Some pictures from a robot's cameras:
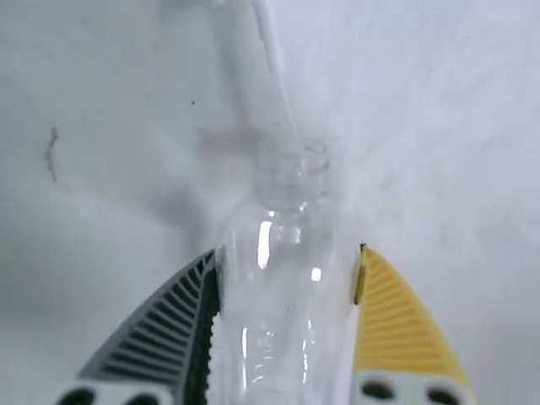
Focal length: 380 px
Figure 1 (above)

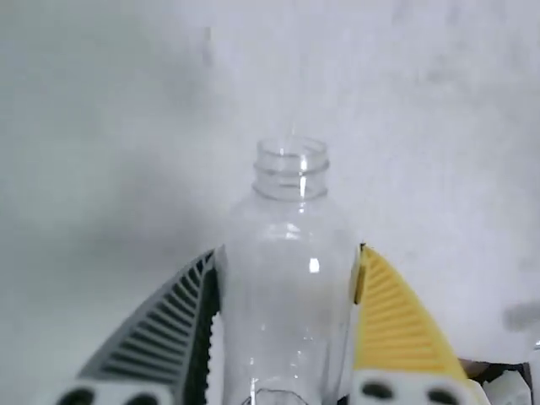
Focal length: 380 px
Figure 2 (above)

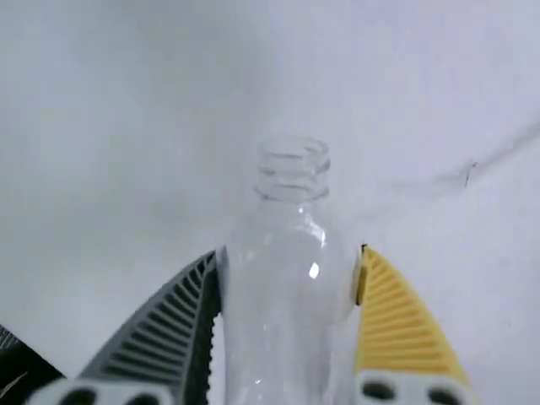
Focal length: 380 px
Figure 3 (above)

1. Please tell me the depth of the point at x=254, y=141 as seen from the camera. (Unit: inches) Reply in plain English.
Approximately 8.7 in.
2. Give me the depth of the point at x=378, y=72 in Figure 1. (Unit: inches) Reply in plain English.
The camera is 4.3 in from the point at x=378, y=72 in Figure 1.
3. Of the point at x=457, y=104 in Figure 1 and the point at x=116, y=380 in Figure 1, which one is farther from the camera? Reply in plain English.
The point at x=457, y=104 in Figure 1 is more distant.
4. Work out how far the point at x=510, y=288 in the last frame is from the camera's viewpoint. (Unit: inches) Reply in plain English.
Roughly 8.2 in.
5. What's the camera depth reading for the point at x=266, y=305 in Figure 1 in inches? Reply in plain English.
I'd estimate 5.4 in.
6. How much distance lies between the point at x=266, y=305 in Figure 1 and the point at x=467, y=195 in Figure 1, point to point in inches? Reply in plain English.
Estimated: 3.1 in.
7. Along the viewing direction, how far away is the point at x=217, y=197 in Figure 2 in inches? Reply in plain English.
About 7.4 in.
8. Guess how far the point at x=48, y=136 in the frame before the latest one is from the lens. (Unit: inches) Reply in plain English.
Its depth is about 6.8 in.
